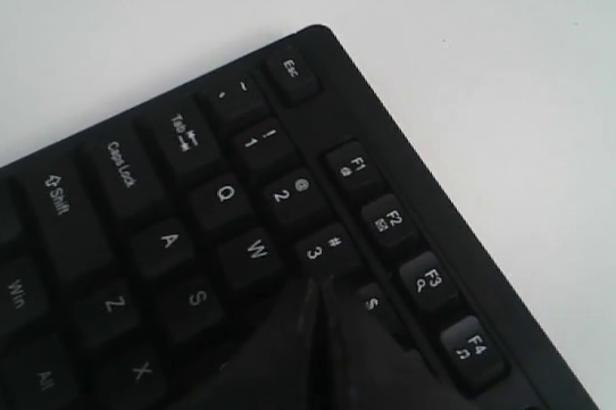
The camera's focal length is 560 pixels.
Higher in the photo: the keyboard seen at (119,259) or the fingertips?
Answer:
The keyboard seen at (119,259).
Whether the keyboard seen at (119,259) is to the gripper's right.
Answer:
Nope.
